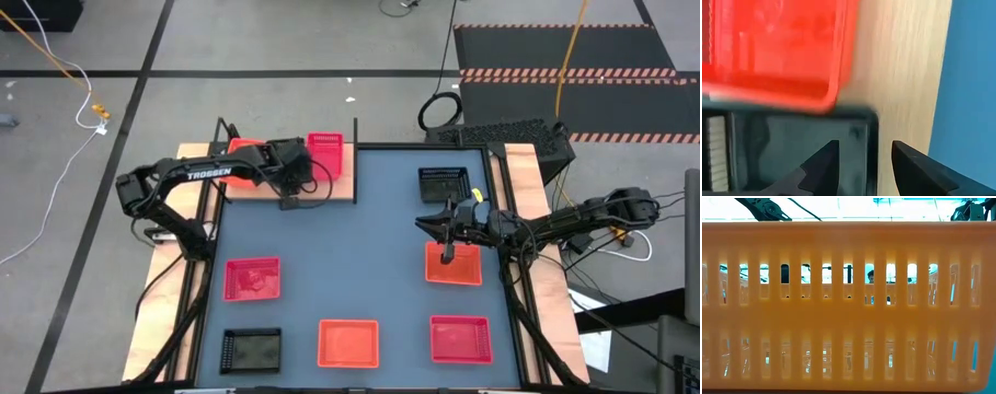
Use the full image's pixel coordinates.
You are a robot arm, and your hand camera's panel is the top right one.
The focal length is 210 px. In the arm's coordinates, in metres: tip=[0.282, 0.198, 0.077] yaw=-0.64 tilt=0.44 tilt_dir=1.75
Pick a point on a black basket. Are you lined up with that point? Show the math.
Black basket: pixel (762, 153)
Where the gripper would land: (880, 139)
Gap right in the picture ≈ -0.097 m
Gap up in the picture ≈ -0.015 m
Picture right, in the arm's axes = (cos(yaw), sin(yaw)) = (cos(-0.64), sin(-0.64)) = (0.802, -0.597)
Picture up, in the arm's axes = (-sin(yaw), cos(yaw)) = (0.597, 0.802)
Move = gap right * picture right + gap up * picture up = -0.097 * (0.802, -0.597) + (-0.015) * (0.597, 0.802) = (-0.087, 0.046) m
Target = tip + move = (0.282, 0.198) + (-0.087, 0.046) = (0.195, 0.244) m
Length of the move = sqrt((-0.087)^2 + 0.046^2) = 0.098 m
Lined up (within 0.02 m)? 0.098 >= 0.02, so no
